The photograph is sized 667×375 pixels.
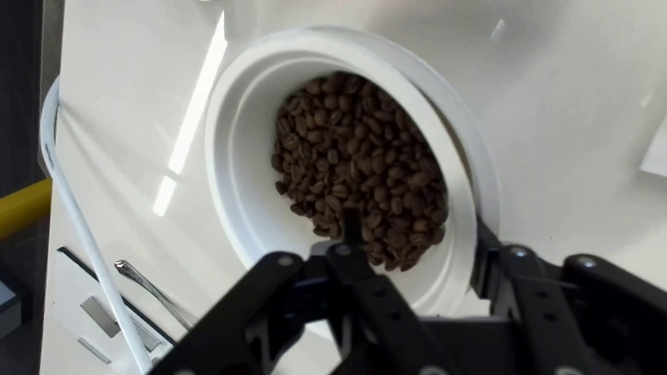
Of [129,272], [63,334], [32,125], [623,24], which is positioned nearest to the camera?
[623,24]

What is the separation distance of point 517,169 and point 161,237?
0.32 meters

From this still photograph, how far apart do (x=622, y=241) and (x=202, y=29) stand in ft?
0.89

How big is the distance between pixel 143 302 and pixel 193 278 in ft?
0.38

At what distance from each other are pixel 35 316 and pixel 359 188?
4154mm

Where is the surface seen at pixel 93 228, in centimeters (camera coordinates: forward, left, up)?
(42.1, 26.8, -4.4)

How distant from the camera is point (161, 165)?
0.33 m

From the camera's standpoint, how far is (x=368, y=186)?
202 mm

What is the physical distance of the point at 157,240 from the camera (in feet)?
1.25

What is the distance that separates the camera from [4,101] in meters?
2.04

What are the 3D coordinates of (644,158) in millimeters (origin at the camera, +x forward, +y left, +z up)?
(177, -143, 14)

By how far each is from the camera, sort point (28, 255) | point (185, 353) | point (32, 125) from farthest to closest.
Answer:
1. point (28, 255)
2. point (32, 125)
3. point (185, 353)

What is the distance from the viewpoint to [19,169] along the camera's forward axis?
2290mm

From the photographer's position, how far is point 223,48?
9.70 inches

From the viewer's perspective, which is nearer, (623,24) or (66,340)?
(623,24)

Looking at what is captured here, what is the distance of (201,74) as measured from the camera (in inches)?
10.36

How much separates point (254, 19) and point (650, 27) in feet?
0.64

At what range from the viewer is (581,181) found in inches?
7.62

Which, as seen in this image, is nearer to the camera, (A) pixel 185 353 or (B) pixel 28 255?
(A) pixel 185 353

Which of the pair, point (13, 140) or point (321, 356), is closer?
point (321, 356)

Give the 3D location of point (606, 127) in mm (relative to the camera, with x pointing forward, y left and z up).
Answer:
(178, -126, 29)

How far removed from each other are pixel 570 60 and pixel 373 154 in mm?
98

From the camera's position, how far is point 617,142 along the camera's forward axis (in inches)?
7.06
